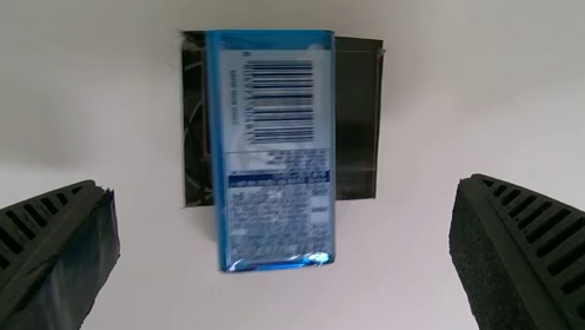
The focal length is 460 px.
The blue box at pixel (277,164) is roughly 3.9 cm across.
The longest measurement of the blue box at pixel (277,164) is around 7.5 cm.
Between the blue box at pixel (277,164) and the dark square at pixel (359,123), the nearer to the camera turns out to be the blue box.
